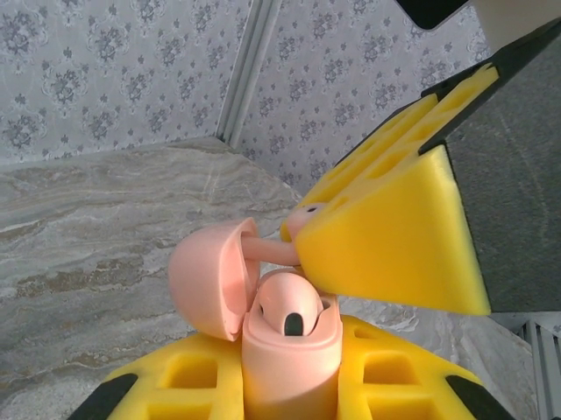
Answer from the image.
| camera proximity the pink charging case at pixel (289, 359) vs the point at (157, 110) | the pink charging case at pixel (289, 359) |
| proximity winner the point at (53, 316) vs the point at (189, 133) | the point at (53, 316) |
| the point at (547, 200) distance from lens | 0.058 m |
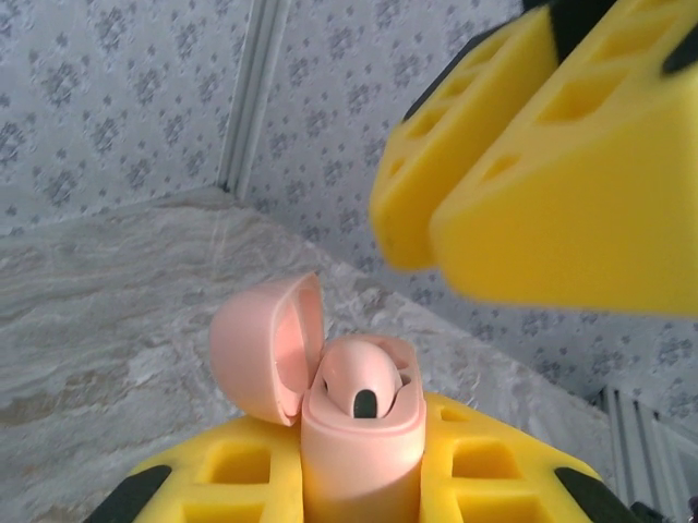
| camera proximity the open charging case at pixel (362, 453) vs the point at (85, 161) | the open charging case at pixel (362, 453) |
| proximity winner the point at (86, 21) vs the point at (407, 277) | the point at (86, 21) |
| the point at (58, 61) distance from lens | 0.450 m |
